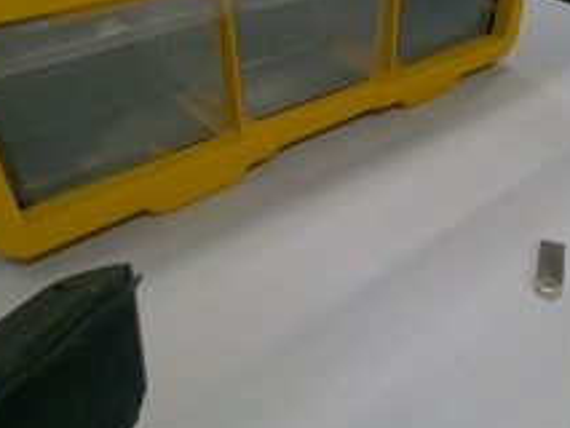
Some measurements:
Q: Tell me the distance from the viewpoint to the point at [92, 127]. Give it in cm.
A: Approx. 28.5 centimeters
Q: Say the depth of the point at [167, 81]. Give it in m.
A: Approx. 0.297 meters
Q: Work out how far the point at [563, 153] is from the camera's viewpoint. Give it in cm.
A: Approx. 35.5 centimeters
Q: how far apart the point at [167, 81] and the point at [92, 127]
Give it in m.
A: Approx. 0.042 meters
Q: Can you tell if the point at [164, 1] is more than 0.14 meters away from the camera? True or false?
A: True
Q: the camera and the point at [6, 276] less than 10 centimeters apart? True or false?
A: False
